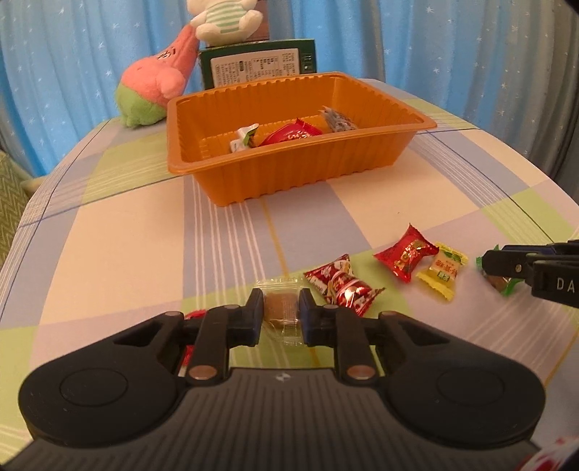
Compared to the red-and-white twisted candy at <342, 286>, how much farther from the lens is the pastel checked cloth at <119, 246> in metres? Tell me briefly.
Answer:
0.057 metres farther.
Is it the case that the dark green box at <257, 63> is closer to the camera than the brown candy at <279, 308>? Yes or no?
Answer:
No
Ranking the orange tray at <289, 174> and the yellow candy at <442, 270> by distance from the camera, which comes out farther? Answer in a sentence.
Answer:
The more distant is the orange tray.
